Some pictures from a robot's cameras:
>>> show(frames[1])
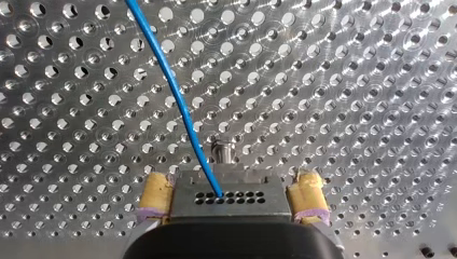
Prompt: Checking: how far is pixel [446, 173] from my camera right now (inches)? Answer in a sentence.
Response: From the viewpoint of this photo, pixel [446, 173] is 11.1 inches away.

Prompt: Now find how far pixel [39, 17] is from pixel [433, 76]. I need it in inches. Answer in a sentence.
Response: The actual distance between pixel [433, 76] and pixel [39, 17] is close to 10.8 inches.

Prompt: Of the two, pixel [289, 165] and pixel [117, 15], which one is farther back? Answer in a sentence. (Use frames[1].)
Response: Of pixel [289, 165] and pixel [117, 15], the more remote from the camera is pixel [289, 165].

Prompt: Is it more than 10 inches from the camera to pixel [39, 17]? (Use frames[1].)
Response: nope

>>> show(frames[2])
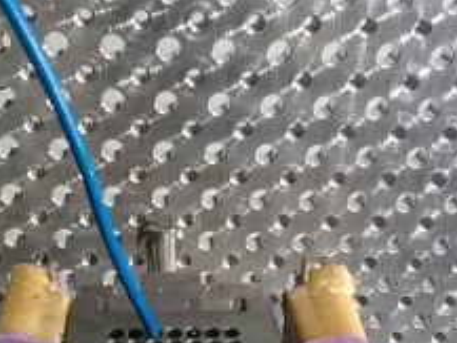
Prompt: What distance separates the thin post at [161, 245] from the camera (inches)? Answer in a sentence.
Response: The thin post at [161, 245] is at a depth of 9.8 inches.

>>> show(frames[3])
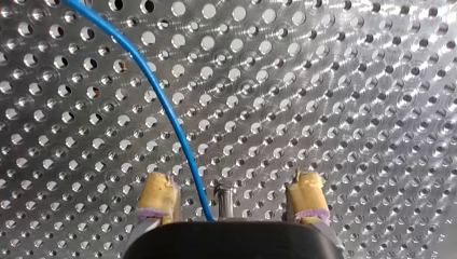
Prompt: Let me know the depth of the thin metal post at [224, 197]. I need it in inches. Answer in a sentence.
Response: Relative to the camera, the thin metal post at [224, 197] sits at a depth of 10.2 inches.

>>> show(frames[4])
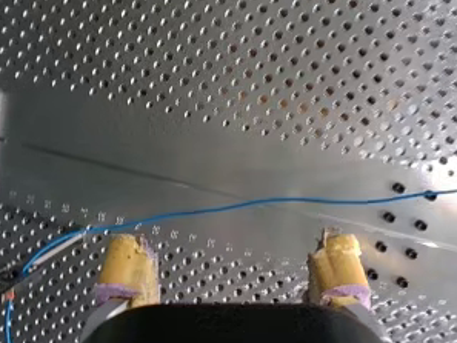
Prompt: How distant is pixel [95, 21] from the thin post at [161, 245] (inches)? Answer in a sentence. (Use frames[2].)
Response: Pixel [95, 21] lies at a distance from the thin post at [161, 245] of about 3.5 inches.

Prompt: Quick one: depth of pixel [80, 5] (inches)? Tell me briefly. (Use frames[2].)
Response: Measured from the camera, pixel [80, 5] is 8.6 inches away.

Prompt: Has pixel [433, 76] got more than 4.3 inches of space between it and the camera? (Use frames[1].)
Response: yep

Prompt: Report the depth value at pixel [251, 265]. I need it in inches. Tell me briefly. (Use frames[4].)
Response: In camera coordinates, pixel [251, 265] has a depth of 18.8 inches.

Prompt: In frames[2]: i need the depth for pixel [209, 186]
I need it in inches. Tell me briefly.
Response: Pixel [209, 186] sits 10.0 inches from the camera.

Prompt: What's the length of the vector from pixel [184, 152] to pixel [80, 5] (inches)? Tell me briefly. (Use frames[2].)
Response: The 3D distance between pixel [184, 152] and pixel [80, 5] comes to 2.6 inches.

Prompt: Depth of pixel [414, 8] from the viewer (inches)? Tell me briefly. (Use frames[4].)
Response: Pixel [414, 8] has a depth from the camera of 16.8 inches.

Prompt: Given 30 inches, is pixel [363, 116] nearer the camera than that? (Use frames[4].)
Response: yep

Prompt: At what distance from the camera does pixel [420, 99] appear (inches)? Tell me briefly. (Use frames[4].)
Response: Pixel [420, 99] sits 17.2 inches from the camera.

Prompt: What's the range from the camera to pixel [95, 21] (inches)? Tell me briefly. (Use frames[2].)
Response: Measured from the camera, pixel [95, 21] is 8.7 inches away.

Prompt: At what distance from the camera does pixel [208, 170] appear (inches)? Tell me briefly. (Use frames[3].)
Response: Pixel [208, 170] has a depth from the camera of 10.3 inches.

